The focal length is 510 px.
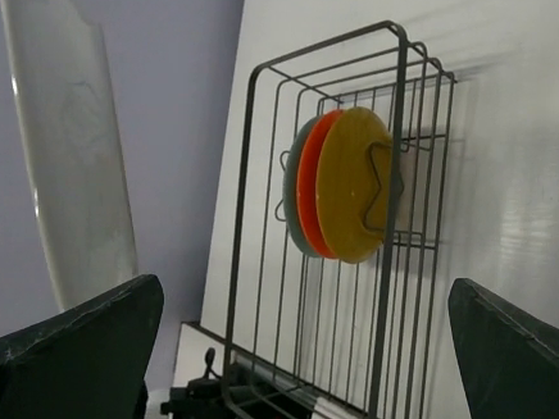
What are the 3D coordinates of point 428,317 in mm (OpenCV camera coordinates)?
(146, 105, 477)

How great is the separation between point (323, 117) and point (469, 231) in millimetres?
174

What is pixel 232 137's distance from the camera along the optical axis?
88.1cm

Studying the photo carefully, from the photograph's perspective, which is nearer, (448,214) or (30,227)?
(448,214)

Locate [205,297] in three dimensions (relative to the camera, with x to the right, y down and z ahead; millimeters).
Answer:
(-126, 153, 878)

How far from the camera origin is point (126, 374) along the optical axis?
0.127 metres

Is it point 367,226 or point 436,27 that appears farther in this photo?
point 436,27

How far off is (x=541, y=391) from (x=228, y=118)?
2.803 feet

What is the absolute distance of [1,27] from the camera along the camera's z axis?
2.508 feet

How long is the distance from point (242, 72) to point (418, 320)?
21.96 inches

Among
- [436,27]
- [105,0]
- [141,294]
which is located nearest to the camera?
[141,294]

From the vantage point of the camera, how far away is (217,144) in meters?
0.945

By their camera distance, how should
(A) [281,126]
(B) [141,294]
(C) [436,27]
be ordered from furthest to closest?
(A) [281,126], (C) [436,27], (B) [141,294]

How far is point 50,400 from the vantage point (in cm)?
9.4

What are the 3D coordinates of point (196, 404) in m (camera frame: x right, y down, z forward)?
(-0.094, 0.224, 0.579)

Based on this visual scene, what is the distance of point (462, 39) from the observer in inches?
19.41

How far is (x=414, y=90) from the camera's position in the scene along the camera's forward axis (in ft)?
1.755

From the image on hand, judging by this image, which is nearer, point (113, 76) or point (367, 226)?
point (367, 226)

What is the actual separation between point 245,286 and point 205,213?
21.6 cm

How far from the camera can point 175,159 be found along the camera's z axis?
905 millimetres

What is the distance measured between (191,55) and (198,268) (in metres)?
0.381

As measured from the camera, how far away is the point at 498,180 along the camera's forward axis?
1.430ft

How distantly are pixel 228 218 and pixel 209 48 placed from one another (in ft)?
1.055
